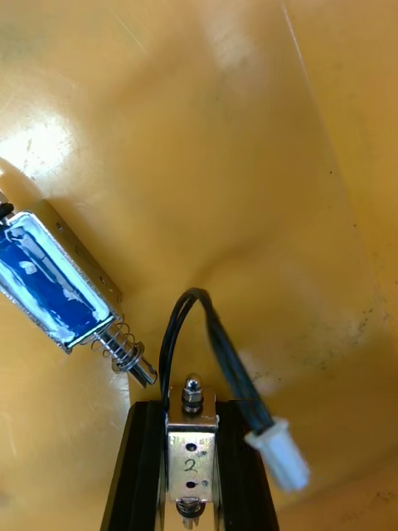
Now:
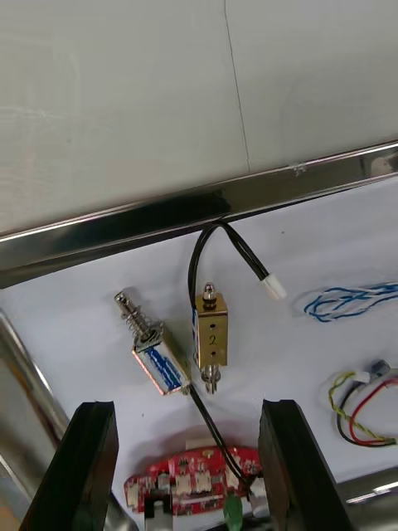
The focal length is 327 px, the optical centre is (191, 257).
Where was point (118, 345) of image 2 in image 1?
out of view
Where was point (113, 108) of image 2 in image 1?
out of view
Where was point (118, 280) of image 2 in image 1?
out of view
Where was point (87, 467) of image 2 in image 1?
on the gripper
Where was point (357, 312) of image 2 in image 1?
out of view
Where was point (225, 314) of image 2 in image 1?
moved
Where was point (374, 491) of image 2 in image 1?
out of view
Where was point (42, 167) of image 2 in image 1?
out of view
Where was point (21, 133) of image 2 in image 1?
out of view
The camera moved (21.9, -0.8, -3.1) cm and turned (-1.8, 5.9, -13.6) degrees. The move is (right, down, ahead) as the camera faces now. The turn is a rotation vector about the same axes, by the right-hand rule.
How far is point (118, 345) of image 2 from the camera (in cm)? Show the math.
Same point in image 1: out of view, so can't triangulate
Depth: about 15.5 cm
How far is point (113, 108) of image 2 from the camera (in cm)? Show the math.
Same point in image 1: out of view, so can't triangulate
Depth: about 11.9 cm
